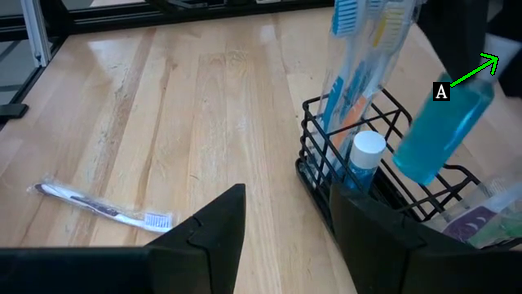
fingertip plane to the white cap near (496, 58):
1.9 in
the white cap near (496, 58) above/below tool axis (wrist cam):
2.0 in up
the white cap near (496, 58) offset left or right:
4.4 in right
